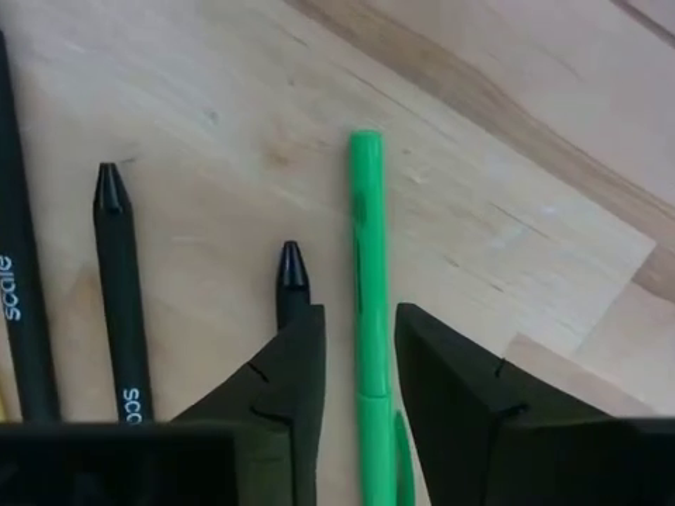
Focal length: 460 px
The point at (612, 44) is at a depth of 12.2 cm.
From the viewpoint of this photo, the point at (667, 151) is 13.0 cm away.
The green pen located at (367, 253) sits 12.8 cm from the camera.
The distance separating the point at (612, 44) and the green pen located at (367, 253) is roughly 8.5 cm.
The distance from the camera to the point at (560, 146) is 12.8 cm.
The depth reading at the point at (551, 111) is 12.6 cm.
